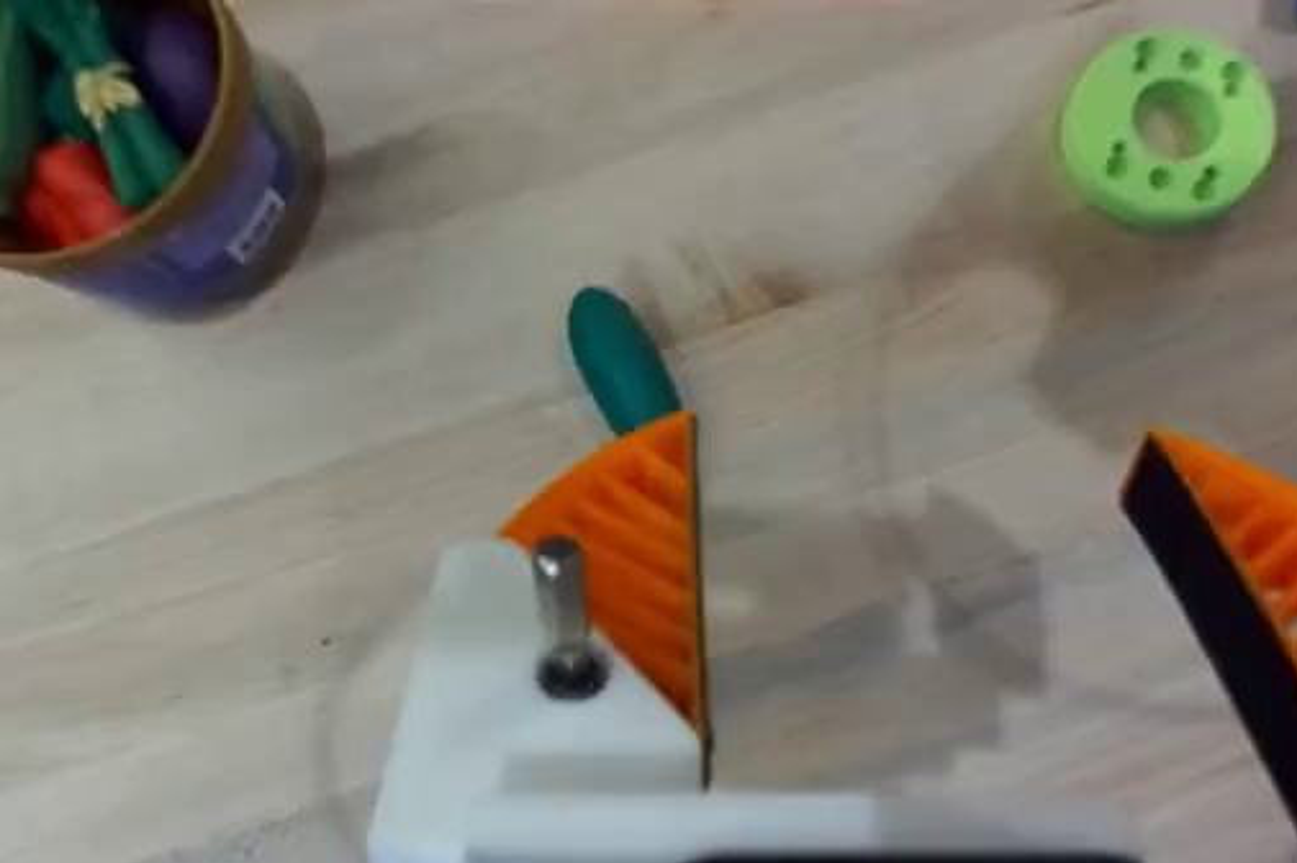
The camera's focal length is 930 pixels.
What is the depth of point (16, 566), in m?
0.421
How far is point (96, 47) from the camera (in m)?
0.367
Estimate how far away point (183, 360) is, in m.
0.443
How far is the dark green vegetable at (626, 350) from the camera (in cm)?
41.3
